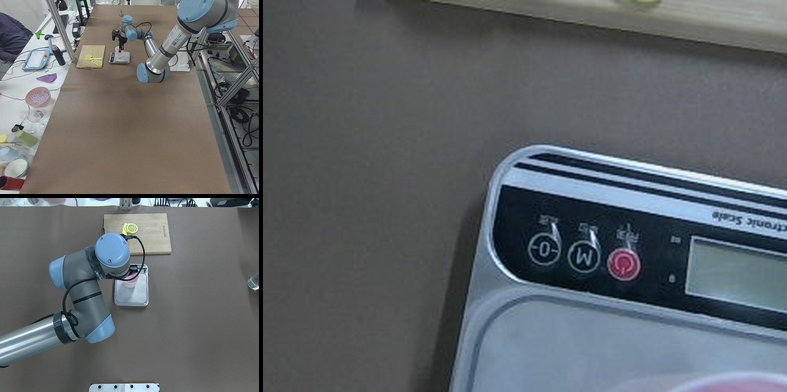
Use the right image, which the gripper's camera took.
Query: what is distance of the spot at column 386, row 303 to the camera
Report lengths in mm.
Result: 279 mm
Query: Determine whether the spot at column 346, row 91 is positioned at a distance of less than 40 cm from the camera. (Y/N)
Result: Y
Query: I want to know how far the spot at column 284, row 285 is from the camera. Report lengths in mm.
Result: 277 mm
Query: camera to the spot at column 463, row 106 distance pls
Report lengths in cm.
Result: 29.5 cm
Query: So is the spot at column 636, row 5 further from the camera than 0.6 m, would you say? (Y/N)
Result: N
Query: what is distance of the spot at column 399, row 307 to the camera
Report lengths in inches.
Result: 11.0 in
